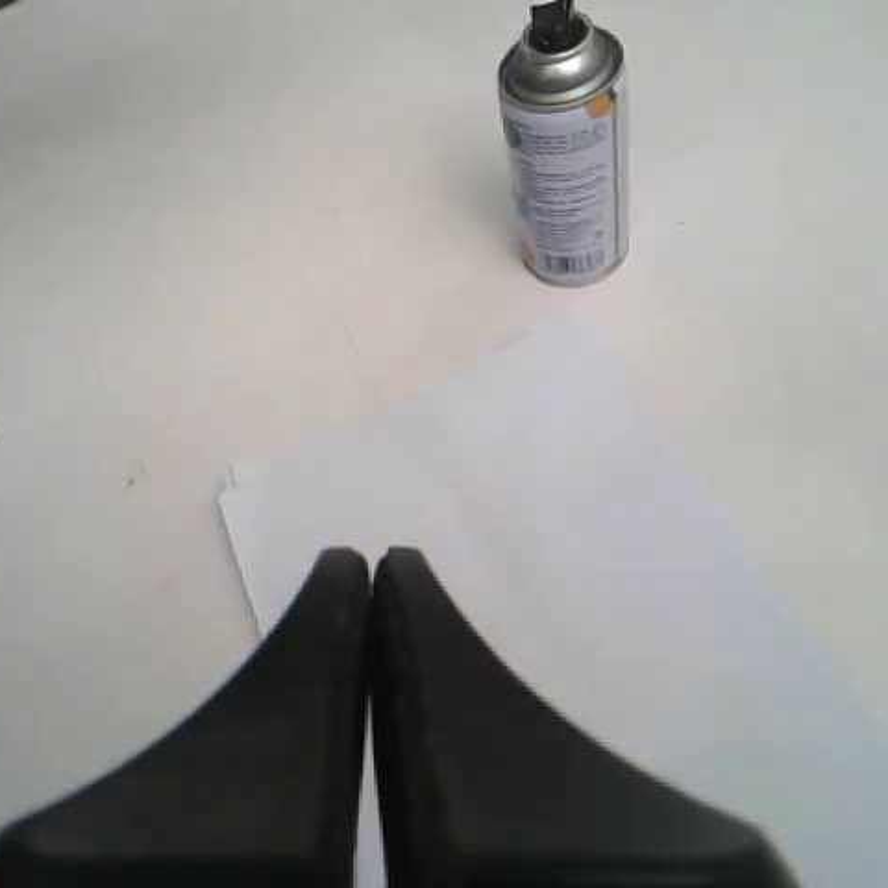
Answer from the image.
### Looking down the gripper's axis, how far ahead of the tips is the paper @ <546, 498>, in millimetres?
305

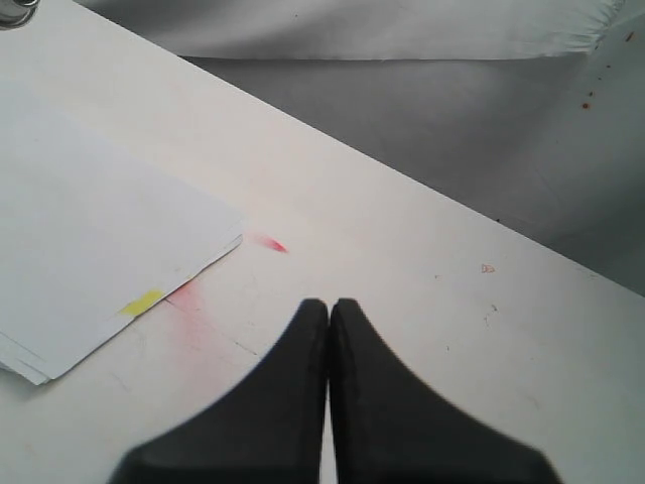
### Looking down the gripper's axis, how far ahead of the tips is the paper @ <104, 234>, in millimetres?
252

